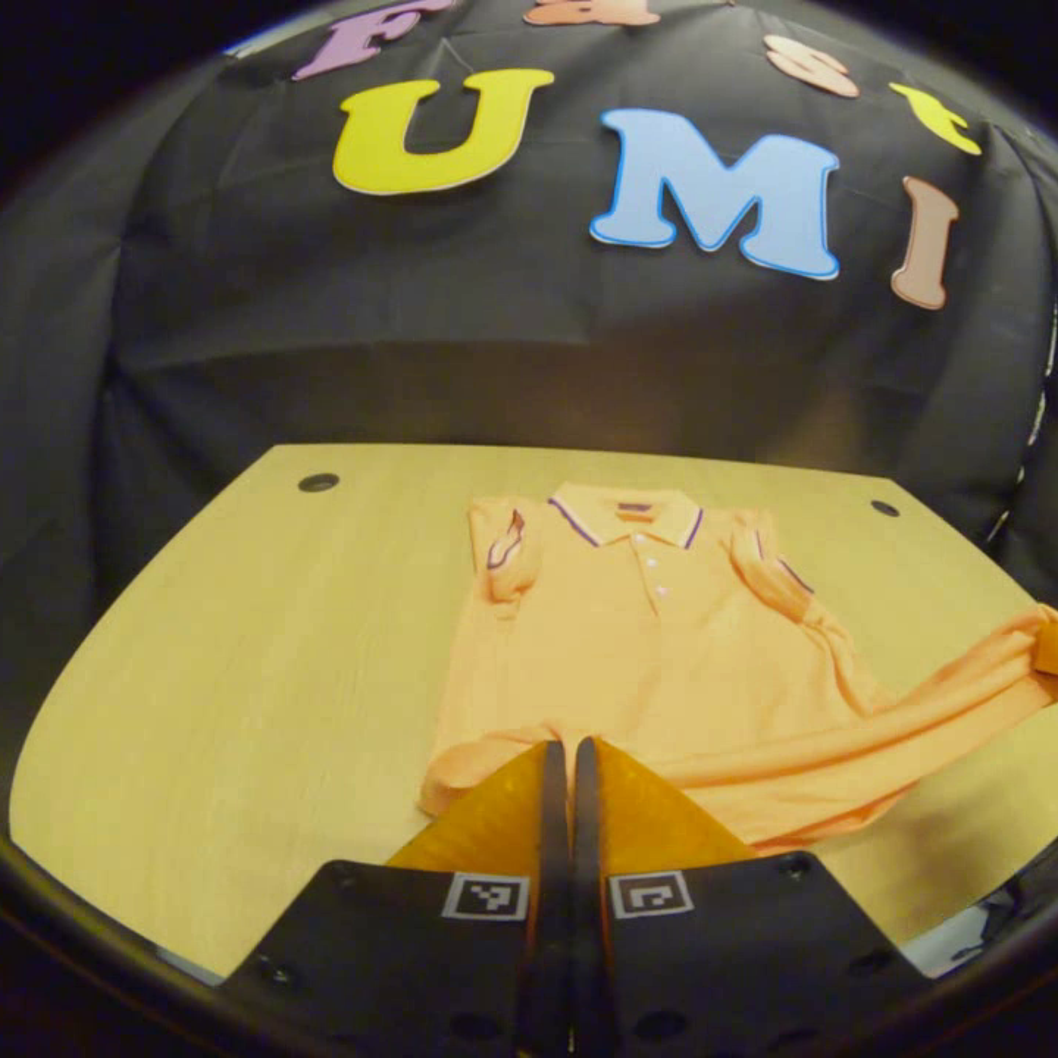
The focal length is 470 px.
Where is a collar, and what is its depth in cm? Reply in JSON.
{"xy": [589, 504], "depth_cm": 56.9}
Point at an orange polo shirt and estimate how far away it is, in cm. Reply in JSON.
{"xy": [648, 634], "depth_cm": 37.8}
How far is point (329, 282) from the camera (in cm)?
55.6
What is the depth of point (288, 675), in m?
0.30
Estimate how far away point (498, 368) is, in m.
0.66
